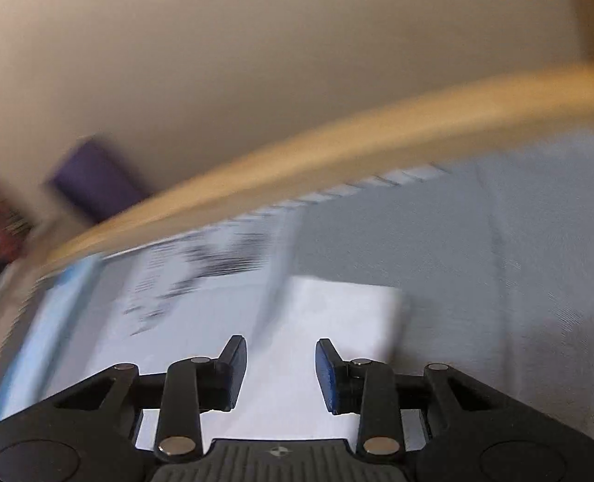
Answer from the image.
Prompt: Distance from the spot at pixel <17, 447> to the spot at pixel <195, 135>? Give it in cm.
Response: 93.4 cm

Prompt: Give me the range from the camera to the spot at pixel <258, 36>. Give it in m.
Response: 0.668 m

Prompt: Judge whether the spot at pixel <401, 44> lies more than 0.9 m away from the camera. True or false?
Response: false

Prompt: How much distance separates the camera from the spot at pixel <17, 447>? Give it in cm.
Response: 4.1 cm

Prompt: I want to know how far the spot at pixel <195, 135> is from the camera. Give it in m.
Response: 0.887 m

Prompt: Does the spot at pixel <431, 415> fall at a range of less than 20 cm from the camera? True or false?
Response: true

